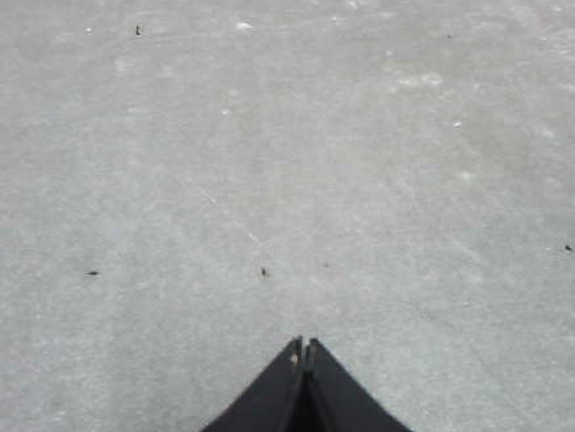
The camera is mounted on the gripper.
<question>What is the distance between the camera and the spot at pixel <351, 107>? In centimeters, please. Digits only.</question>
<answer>37.5</answer>
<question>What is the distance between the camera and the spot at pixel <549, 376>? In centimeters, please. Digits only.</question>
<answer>22.6</answer>
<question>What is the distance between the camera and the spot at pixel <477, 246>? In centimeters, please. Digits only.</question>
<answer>28.1</answer>
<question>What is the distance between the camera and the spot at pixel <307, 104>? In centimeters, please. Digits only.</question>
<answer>37.4</answer>
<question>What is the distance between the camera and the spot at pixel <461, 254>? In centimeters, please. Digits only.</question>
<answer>27.6</answer>
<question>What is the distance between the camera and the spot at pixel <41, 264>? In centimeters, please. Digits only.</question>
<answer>26.0</answer>
